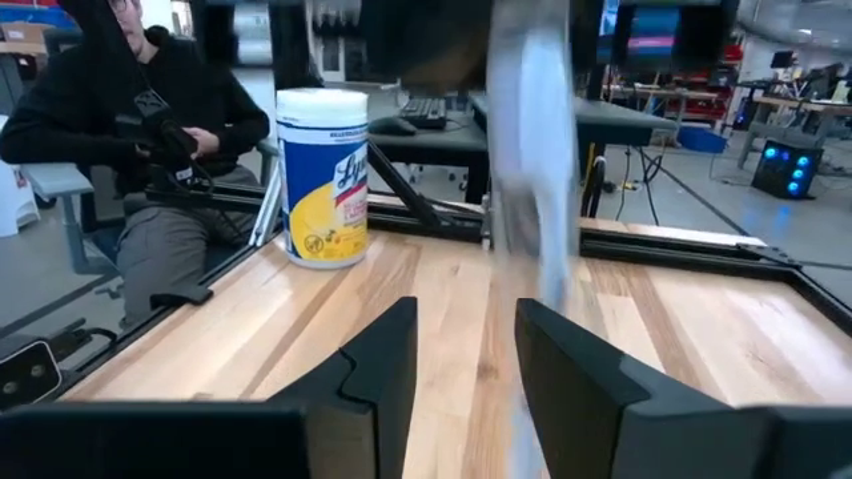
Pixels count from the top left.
- How far ahead of the fingertips is the large white-lidded yellow tub @ x=324, y=173, measured along the gripper's pointing direction? A rough figure will do. Answer in a sentence.
- The fingertips would draw level with the large white-lidded yellow tub @ x=324, y=173 after a forward move of 40 cm.
- left or right of the gripper, the large white-lidded yellow tub @ x=324, y=173? Answer in a sentence.
- Relative to my fingers, the large white-lidded yellow tub @ x=324, y=173 is on my left.
